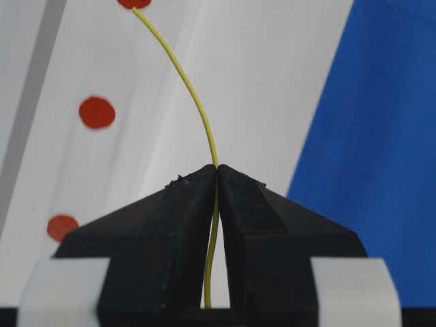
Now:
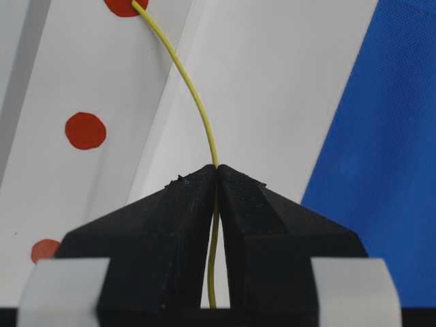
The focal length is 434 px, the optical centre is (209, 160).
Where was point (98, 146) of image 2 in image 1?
[109, 125]
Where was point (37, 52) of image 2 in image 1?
[54, 42]
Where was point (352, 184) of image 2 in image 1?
[338, 166]
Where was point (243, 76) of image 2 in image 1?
[236, 66]
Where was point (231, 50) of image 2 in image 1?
[225, 42]
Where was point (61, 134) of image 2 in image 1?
[75, 115]
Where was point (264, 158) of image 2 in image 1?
[257, 141]
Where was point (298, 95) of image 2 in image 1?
[286, 83]
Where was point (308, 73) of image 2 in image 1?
[294, 63]
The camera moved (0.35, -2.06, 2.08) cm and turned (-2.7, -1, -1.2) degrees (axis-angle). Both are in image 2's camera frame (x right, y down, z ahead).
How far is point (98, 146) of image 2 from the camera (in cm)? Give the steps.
In image 1: (109, 125)
Lens distortion: small
Corrected for the turn = (109, 125) rotated by (2.7, 1, 1.2) degrees = (117, 102)
Shift in y = 102 − 146 = -44 px
Pixels from centre = 102 − 160 = -58 px
Depth = (focal length × move down − pixels from centre × move ahead) ÷ shift = (434 × (-2.06) − (-58) × 2.08) ÷ (-44) = (-894.04 − (-120.64)) ÷ (-44) = -773.4 ÷ (-44) = 17.6 cm
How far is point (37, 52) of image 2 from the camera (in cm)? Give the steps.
In image 1: (54, 42)
Lens distortion: small
Corrected for the turn = (54, 42) rotated by (2.7, 1, 1.2) degrees = (63, 17)
Shift in y = 17 − 52 = -35 px
Pixels from centre = 17 − 160 = -143 px
Depth = (focal length × move down − pixels from centre × move ahead) ÷ shift = (434 × (-2.06) − (-143) × 2.08) ÷ (-35) = (-894.04 − (-297.44)) ÷ (-35) = -596.6 ÷ (-35) = 17.0 cm
